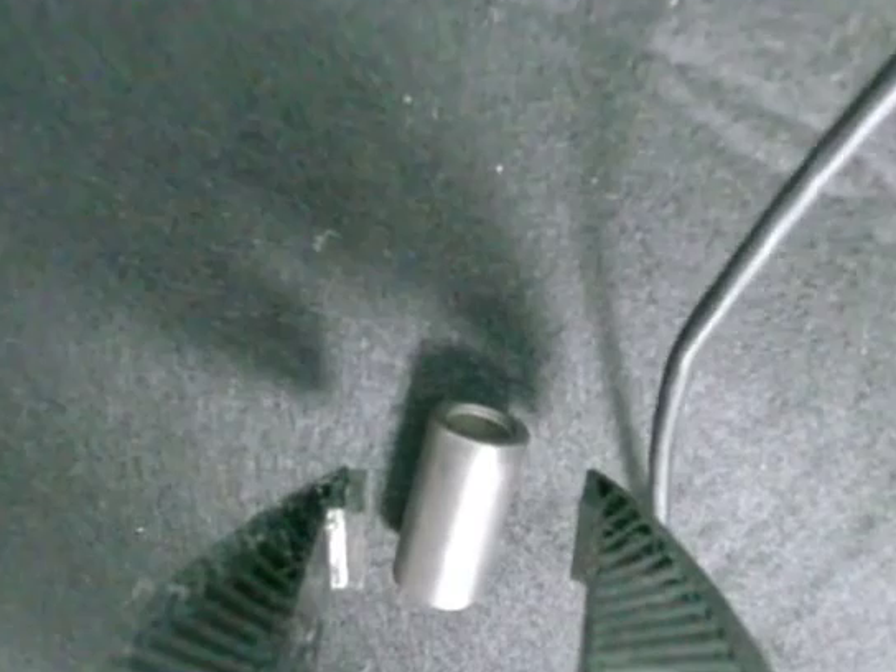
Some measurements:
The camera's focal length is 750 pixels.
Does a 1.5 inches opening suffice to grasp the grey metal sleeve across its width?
Yep.
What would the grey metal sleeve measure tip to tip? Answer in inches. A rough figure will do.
Approximately 2 inches.
